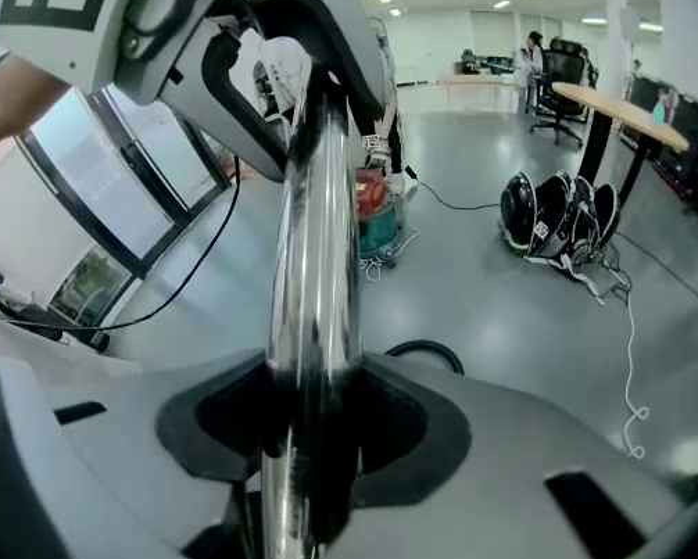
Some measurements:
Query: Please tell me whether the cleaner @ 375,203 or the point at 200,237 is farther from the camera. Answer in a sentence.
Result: Comparing the point at 200,237 and the cleaner @ 375,203, the more distant object is the point at 200,237.
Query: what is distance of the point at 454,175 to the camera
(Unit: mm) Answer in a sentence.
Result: The point at 454,175 appears at a camera distance of 1632 millimetres.
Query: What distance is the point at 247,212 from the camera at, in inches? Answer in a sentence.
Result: The z-distance from the camera to the point at 247,212 is 79.0 inches.
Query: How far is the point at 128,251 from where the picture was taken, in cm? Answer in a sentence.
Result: The point at 128,251 is at a depth of 150.8 centimetres.
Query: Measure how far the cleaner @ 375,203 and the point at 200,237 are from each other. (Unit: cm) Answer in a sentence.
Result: From the cleaner @ 375,203 to the point at 200,237 it is 199.1 centimetres.
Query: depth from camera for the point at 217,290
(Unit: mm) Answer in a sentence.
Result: The z-distance from the camera to the point at 217,290 is 1398 millimetres.
